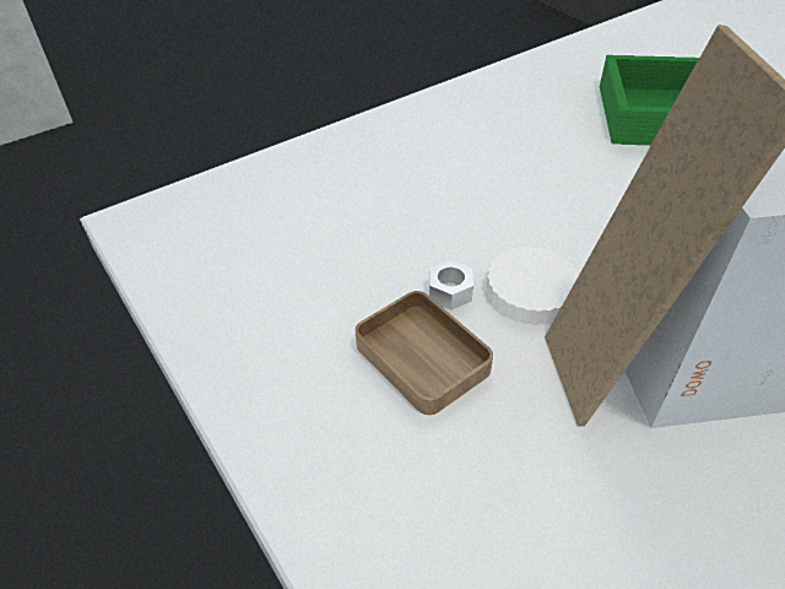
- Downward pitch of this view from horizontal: 46°
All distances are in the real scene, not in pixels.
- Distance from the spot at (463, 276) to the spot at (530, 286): 4 cm
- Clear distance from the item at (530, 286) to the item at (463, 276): 1 cm
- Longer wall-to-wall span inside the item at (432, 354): 6 cm
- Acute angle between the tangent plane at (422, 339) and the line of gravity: 90°
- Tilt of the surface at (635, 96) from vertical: 90°
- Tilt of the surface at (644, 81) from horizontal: 90°
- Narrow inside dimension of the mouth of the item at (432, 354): 5 cm
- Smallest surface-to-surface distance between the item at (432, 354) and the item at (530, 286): 3 cm
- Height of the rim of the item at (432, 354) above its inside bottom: 1 cm
